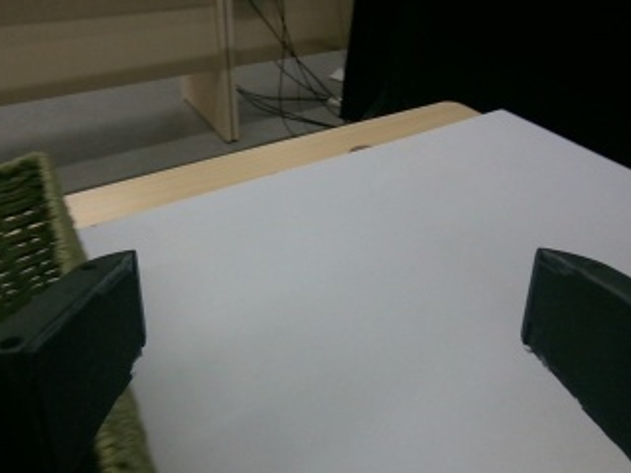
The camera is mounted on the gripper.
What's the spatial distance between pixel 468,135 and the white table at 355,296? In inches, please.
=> I'd say 14.0 in.
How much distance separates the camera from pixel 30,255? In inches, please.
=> Approximately 12.5 in.
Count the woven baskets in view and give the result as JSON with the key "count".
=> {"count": 1}
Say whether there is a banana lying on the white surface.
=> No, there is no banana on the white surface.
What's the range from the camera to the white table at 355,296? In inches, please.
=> Estimated at 14.6 in.
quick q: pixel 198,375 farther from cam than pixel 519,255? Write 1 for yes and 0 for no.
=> 0
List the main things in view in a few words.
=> Green woven basket, white-topped table, black cables, grey floor, gripper fingers
